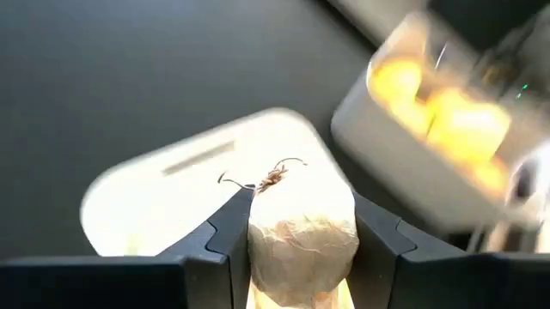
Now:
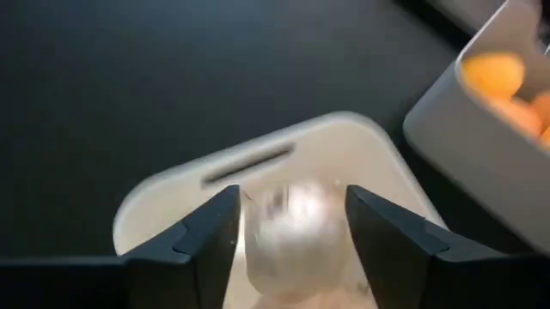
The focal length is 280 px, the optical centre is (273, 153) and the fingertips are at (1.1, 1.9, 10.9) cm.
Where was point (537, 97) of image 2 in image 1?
[429, 99]
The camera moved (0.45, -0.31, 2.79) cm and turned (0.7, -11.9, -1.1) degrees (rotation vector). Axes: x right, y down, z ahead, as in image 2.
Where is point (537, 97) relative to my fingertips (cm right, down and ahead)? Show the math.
Same point in image 1: (429, 99)
Lens distortion: small, but the shift is too small to rely on once the turn is undone
Estimated depth ≈ 24.3 cm
Right of the camera ≈ 23.2 cm
Down from the camera ≈ -4.9 cm
From the fingertips = (right, down, depth) − fingertips = (23.2, -4.9, 24.3) − (1.1, 1.9, 10.9) = (22.1, -6.8, 13.4) cm
Would closing now pinch that exact spot? no
